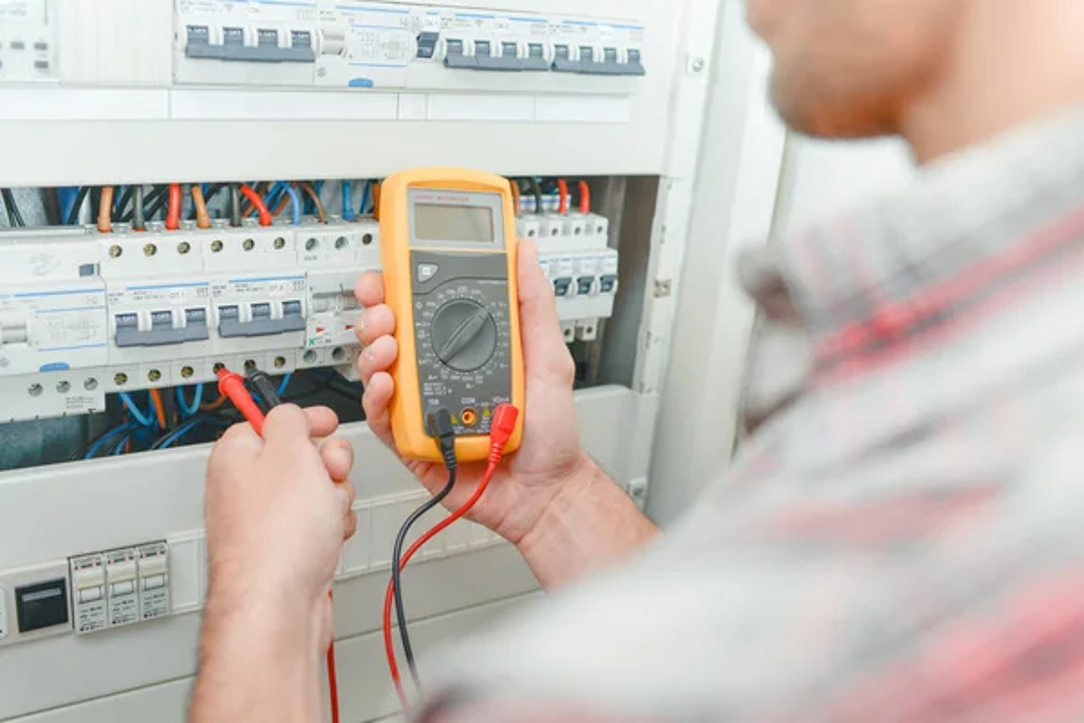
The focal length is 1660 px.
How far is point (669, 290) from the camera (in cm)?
123.8
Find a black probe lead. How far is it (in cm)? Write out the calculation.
Pixel: (418, 514)
Opposite edges: (414, 684), (447, 413)
Size in pixels = √((447 - 414)² + (684 - 413)²) = 273 px
Actual size ≈ 17.1 cm
Depth = focal length × actual size / size in pixels = 1660 × 17.1 / 273 = 104.0 cm
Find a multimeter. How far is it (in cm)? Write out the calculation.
Pixel: (452, 306)
Opposite edges: (445, 169), (459, 458)
Size in pixels = √((459 - 445)² + (458 - 169)²) = 289 px
Actual size ≈ 18.5 cm
Depth = focal length × actual size / size in pixels = 1660 × 18.5 / 289 = 106.3 cm
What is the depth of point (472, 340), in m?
1.068
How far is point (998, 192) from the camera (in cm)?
64.4
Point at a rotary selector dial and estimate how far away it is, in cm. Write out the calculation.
Pixel: (465, 335)
Opposite edges: (456, 300), (472, 371)
Size in pixels = √((472 - 456)² + (371 - 300)²) = 73 px
Actual size ≈ 4.6 cm
Depth = focal length × actual size / size in pixels = 1660 × 4.6 / 73 = 104.6 cm
